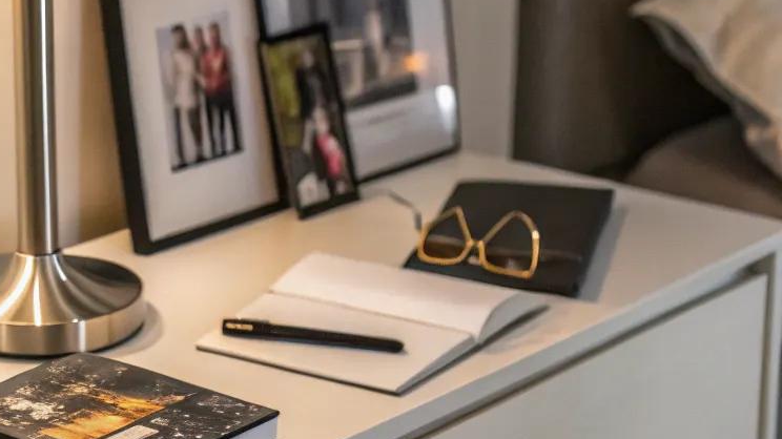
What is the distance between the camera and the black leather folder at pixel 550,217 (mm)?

Roughly 2312 millimeters.

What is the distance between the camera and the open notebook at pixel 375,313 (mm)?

Roughly 2129 millimeters.

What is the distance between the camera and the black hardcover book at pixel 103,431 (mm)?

Roughly 1890 millimeters.

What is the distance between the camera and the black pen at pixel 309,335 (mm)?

Roughly 2085 millimeters.

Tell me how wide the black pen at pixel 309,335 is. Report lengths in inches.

Approximately 0.6 inches.

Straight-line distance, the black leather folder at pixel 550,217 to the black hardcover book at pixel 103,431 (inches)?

My estimate is 22.1 inches.

